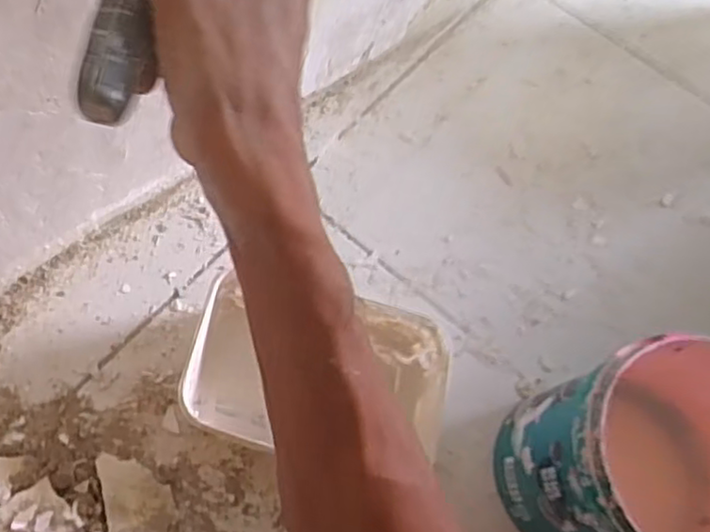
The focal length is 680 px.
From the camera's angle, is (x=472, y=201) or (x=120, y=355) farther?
(x=472, y=201)

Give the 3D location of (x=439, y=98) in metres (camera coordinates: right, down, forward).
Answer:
(0.082, -0.180, 0.756)

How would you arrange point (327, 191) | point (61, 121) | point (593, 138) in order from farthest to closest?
point (593, 138) > point (327, 191) > point (61, 121)

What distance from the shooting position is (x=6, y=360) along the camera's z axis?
0.542 m

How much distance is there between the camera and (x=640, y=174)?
78.1cm

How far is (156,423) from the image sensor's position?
55.4 cm

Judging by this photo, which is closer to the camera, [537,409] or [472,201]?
[537,409]

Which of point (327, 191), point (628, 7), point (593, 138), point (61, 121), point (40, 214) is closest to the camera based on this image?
point (61, 121)

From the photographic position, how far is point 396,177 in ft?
2.316

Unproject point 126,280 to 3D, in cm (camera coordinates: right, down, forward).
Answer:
(-21.2, 1.4, 59.7)

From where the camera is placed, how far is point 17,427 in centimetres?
51.9

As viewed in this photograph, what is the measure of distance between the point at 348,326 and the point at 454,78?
0.569 metres

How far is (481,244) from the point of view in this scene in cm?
69.6

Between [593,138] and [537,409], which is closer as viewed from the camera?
[537,409]

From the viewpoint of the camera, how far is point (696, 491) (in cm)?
60.2

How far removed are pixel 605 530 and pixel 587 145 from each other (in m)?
0.431

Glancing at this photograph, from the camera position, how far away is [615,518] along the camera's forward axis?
46.7 centimetres

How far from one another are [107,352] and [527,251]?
0.409 m

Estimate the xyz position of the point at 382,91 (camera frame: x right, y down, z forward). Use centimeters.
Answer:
(2.3, -18.7, 74.1)

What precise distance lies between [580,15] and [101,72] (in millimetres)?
760

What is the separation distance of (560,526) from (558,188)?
343mm

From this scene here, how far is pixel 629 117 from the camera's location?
0.802 m

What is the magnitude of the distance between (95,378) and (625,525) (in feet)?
1.298
